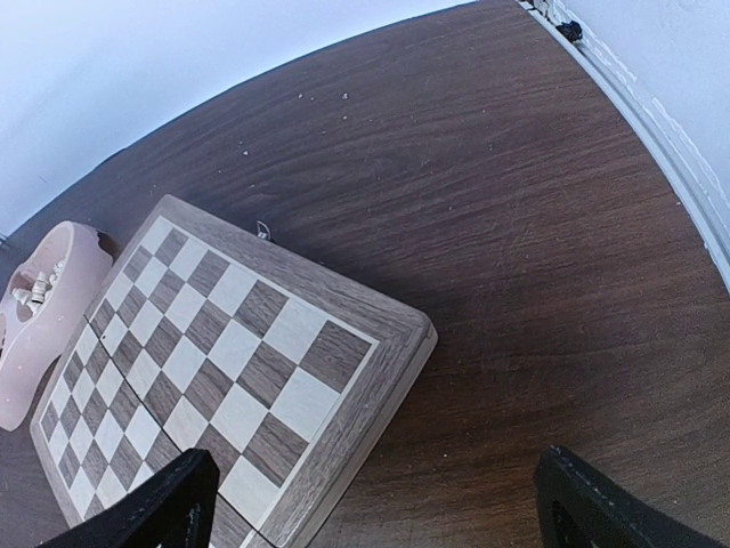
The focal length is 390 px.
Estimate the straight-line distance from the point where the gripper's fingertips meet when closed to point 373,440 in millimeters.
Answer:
99

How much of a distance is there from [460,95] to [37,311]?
0.47 m

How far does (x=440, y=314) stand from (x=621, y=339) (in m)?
0.10

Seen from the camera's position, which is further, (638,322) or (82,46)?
(82,46)

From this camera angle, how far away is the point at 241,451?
188 mm

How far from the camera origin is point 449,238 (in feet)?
0.78

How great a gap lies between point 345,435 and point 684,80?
1.155 ft

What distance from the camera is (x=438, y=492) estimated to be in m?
0.17

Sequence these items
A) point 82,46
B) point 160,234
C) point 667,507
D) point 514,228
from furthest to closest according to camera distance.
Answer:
point 82,46 > point 160,234 > point 514,228 > point 667,507

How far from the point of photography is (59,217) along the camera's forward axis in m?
0.50

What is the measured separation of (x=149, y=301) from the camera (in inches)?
10.56

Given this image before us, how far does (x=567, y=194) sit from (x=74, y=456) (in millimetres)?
415

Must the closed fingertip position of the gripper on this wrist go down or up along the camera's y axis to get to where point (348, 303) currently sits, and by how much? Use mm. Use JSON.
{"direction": "up", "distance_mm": 37}

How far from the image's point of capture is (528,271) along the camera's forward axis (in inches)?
8.27

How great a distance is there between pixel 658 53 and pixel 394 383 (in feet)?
1.11

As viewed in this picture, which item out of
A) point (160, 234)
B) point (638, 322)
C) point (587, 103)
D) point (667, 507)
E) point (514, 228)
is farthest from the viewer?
point (160, 234)

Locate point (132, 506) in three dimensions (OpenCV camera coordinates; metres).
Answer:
(-0.050, 0.049, 0.060)

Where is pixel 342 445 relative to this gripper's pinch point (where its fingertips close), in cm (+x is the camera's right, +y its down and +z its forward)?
(-1.5, 3.0, 8.2)

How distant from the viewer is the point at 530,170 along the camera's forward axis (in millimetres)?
241

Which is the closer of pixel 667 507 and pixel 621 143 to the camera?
pixel 667 507

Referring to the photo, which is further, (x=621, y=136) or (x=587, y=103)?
(x=587, y=103)

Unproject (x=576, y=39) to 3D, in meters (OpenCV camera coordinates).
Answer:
(0.235, -0.264, 0.345)

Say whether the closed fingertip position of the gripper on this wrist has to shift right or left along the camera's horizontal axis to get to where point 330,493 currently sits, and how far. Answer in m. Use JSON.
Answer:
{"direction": "left", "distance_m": 0.022}

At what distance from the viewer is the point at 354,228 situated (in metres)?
0.27

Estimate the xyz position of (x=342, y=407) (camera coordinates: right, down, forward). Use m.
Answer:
(-0.014, 0.067, 0.184)

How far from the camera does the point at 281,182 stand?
1.040 feet

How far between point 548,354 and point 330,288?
12.5 centimetres
